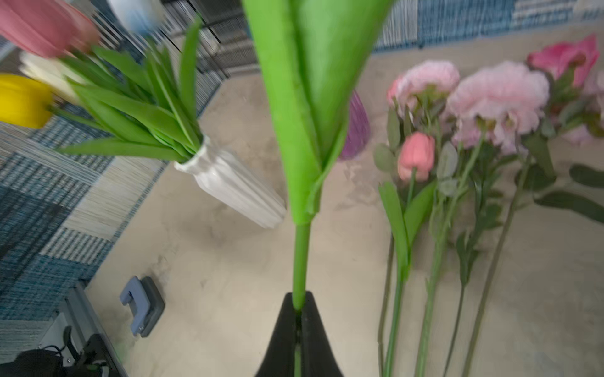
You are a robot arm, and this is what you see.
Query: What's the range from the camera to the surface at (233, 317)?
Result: 33 centimetres
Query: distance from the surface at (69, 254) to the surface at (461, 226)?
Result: 86 centimetres
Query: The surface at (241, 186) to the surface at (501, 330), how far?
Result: 31 centimetres
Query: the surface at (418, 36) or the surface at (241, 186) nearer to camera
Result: The surface at (241, 186)
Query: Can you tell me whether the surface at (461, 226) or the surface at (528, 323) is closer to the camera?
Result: The surface at (528, 323)
